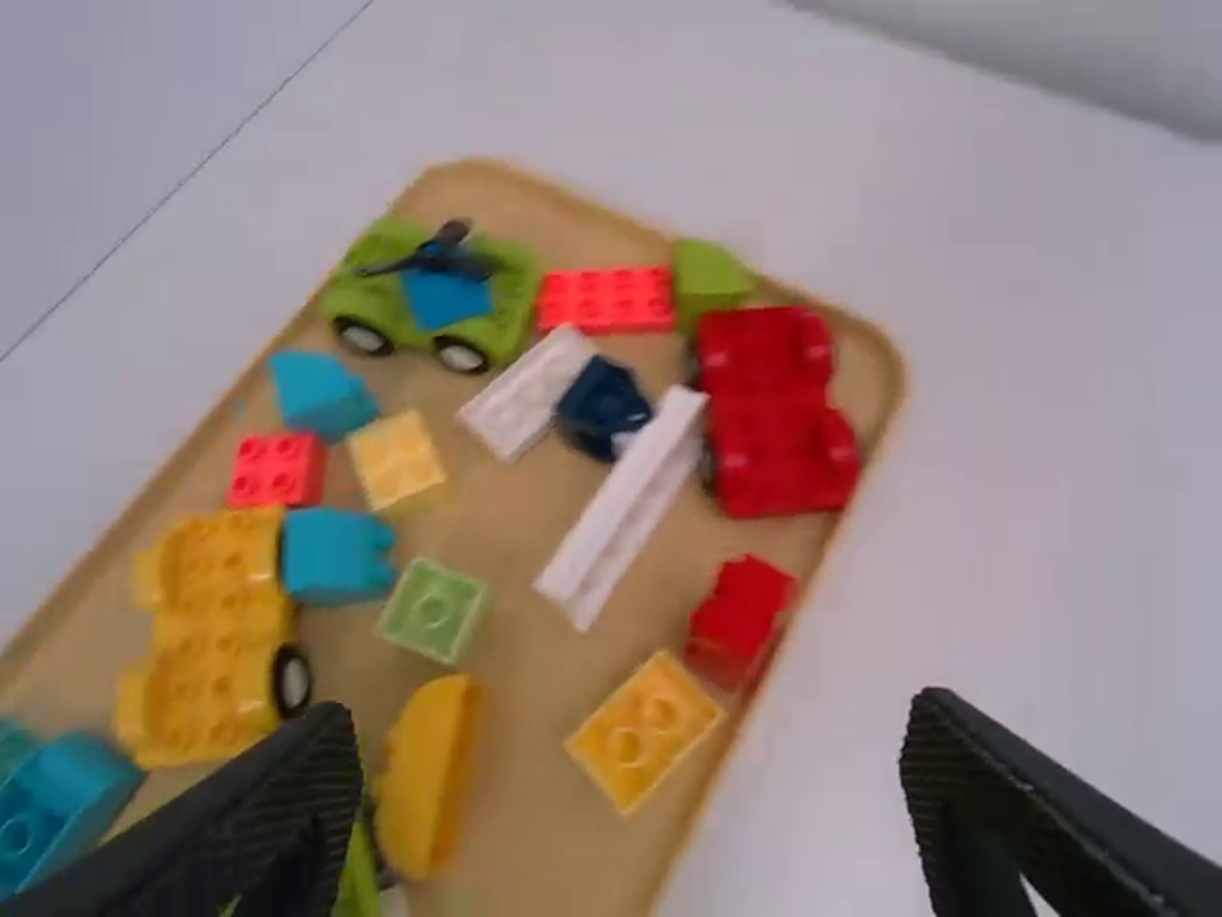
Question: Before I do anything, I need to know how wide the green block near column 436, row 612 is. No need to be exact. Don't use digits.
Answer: Four centimetres

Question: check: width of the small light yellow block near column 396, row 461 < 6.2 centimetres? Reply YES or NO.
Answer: YES

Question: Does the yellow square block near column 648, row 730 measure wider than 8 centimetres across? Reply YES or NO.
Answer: NO

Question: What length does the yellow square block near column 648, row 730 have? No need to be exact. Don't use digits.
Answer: Five centimetres

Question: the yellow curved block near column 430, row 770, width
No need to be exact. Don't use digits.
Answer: Three centimetres

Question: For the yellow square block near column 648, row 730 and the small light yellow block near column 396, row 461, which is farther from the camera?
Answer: The small light yellow block

